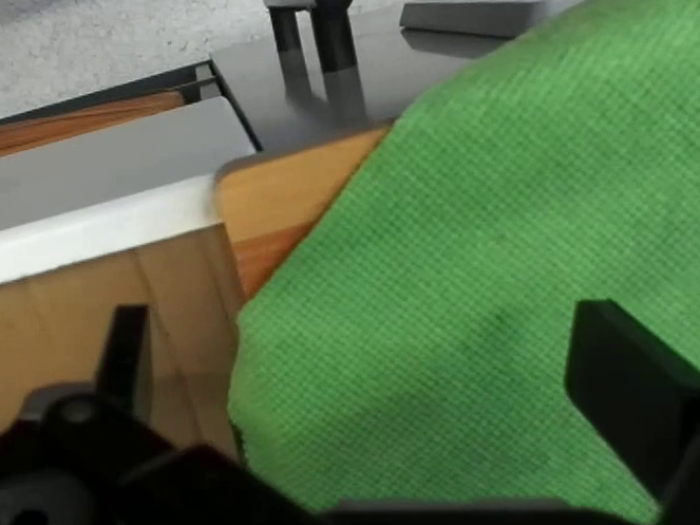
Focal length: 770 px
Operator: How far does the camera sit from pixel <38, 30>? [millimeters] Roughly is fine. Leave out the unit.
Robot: 658
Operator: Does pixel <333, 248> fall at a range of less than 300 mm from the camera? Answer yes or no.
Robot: Yes
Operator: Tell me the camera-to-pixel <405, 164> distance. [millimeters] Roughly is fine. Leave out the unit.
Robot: 174
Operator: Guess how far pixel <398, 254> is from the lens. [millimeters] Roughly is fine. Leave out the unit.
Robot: 182
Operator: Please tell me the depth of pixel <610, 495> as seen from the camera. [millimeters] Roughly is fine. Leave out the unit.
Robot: 207
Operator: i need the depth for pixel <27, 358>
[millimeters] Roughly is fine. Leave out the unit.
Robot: 271
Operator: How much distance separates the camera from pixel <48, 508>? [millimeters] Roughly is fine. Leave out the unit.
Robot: 109
